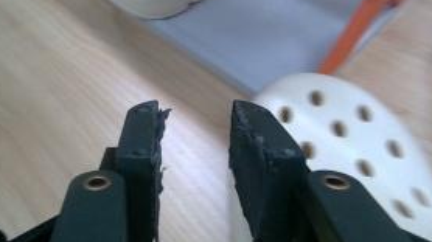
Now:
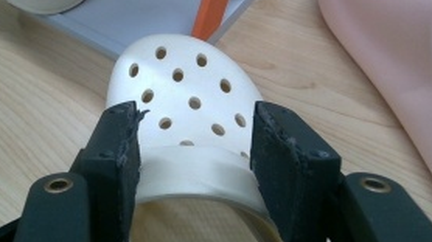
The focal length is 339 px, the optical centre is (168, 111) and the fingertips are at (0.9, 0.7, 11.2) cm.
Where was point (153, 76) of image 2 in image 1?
[310, 126]
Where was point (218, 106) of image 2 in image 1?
[392, 175]
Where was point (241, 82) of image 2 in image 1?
[411, 147]
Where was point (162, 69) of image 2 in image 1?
[320, 118]
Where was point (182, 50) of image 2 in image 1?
[341, 98]
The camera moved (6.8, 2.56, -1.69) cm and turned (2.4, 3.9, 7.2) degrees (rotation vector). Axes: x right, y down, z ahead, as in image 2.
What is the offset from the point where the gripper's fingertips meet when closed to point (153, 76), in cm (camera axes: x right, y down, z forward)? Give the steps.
Same point in image 1: (310, 126)
Lens distortion: small
Without the rotation = (310, 126) rotated by (-2.4, -3.9, -7.2) degrees = (285, 124)
Parallax in x = 285 − 153 = 132 px
Pixels from centre = 285 − 168 = 117 px
Depth = (focal length × move right − pixels from centre × move ahead) / parallax = (339 × 6.8 − 117 × (-1.69)) / 132 = (2305.2 − (-197.73)) / 132 = 2502.93 / 132 = 19.0 cm
Right of the camera = (x − centre x) × depth / focal length = (153 − 168) × 19.0 / 339 = -0.8 cm
Down from the camera = (y − centre y) × depth / focal length = (76 − 111) × 19.0 / 339 = -2.0 cm
Offset = (right, down, depth) − fingertips = (-0.8, -2.0, 19.0) − (0.9, 0.7, 11.2) = (-1.7, -2.7, 7.8) cm
Would closing now pinch that exact spot? no
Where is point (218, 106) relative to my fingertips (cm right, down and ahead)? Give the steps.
Same point in image 1: (392, 175)
Lens distortion: small
Without the rotation = (392, 175) rotated by (-2.4, -3.9, -7.2) degrees = (368, 161)
Parallax in x = 368 − 218 = 150 px
Pixels from centre = 368 − 168 = 200 px
Depth = (focal length × move right − pixels from centre × move ahead) / parallax = (339 × 6.8 − 200 × (-1.69)) / 150 = (2305.2 − (-338)) / 150 = 2643.2 / 150 = 17.6 cm
Right of the camera = (x − centre x) × depth / focal length = (218 − 168) × 17.6 / 339 = 2.6 cm
Down from the camera = (y − centre y) × depth / focal length = (106 − 111) × 17.6 / 339 = -0.3 cm
Offset = (right, down, depth) − fingertips = (2.6, -0.3, 17.6) − (0.9, 0.7, 11.2) = (1.7, -1.0, 6.4) cm
Would closing now pinch that exact spot? no
